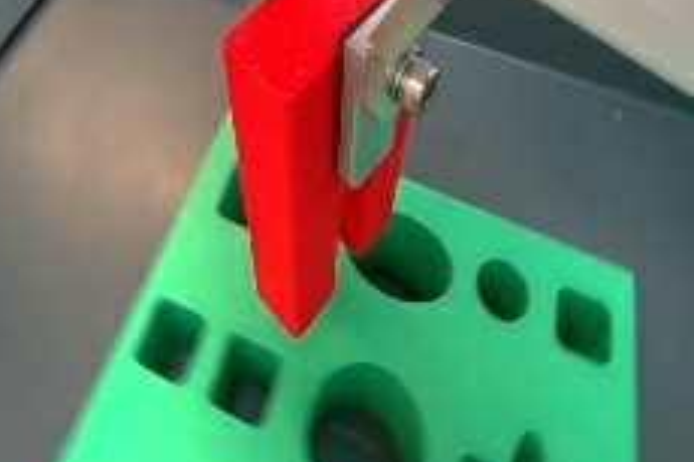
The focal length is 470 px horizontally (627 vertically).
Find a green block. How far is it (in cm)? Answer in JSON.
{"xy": [466, 381], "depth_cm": 21.5}
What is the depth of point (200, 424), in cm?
20.6
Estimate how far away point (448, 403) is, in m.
0.211
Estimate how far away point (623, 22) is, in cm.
6.3
